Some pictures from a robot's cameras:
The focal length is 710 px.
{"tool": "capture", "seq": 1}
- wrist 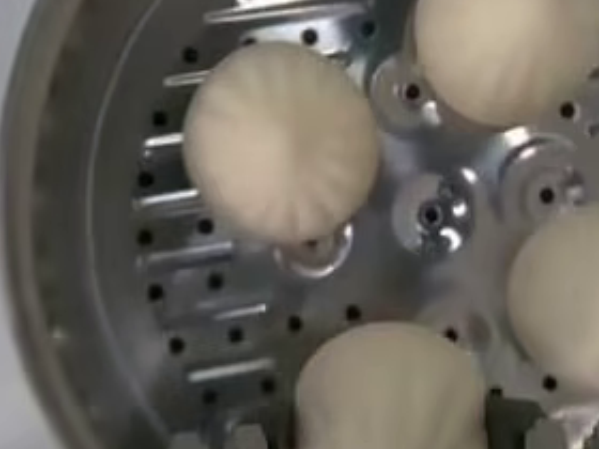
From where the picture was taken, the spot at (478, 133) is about 29 cm away.
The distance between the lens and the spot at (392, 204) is 29 cm.
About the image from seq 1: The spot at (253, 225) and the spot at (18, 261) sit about 8 cm from each other.
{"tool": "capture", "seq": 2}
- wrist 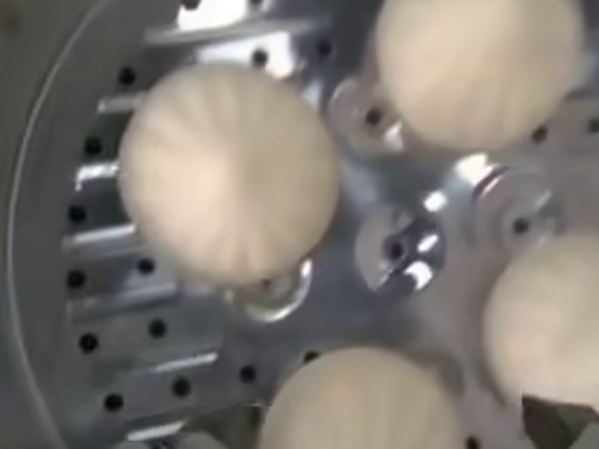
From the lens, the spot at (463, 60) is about 23 cm away.
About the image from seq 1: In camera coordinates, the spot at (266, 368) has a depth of 29 cm.
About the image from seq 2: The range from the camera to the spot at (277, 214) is 23 cm.
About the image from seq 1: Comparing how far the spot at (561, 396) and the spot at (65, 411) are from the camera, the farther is the spot at (561, 396).
